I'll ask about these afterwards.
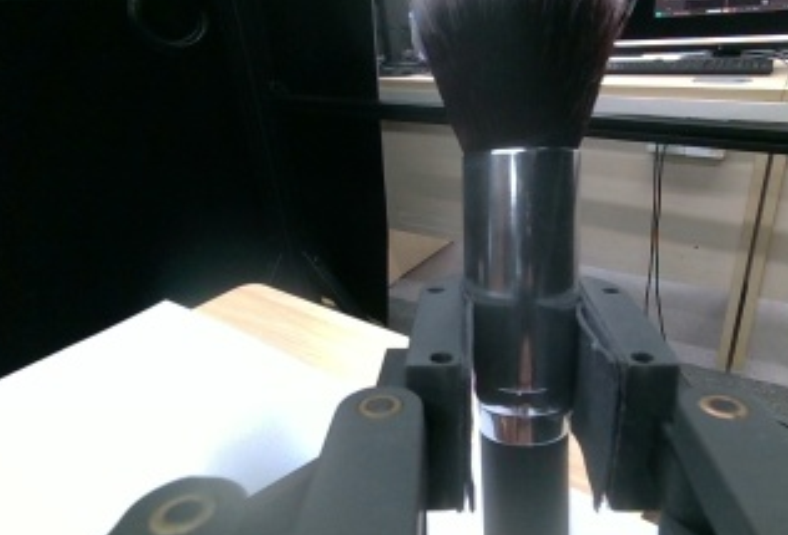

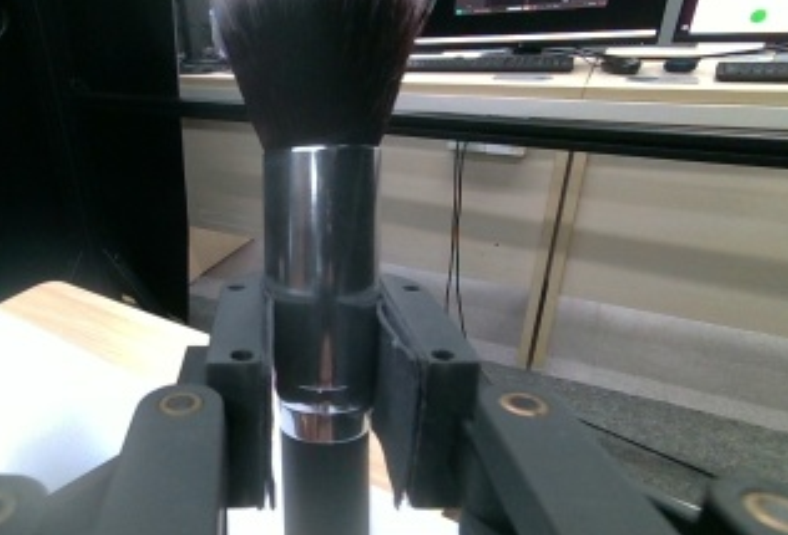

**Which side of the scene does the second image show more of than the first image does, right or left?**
right

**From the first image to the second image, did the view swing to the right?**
yes

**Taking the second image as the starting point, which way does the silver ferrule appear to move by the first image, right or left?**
right

